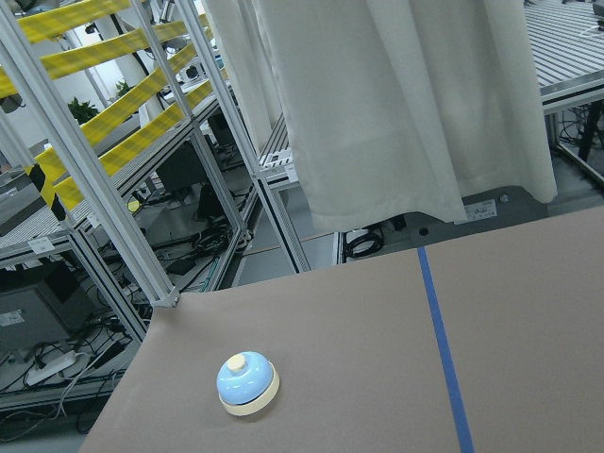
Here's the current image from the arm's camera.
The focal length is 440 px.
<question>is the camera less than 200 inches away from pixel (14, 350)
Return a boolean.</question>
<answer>true</answer>
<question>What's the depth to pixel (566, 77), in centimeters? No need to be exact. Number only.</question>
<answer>104</answer>
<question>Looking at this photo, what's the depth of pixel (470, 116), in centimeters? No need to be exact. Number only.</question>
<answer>108</answer>
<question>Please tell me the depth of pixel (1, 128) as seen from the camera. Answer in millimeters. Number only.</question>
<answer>1226</answer>
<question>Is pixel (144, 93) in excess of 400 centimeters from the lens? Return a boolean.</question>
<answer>false</answer>
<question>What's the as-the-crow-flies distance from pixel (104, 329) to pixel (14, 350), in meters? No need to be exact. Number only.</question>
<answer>0.41</answer>
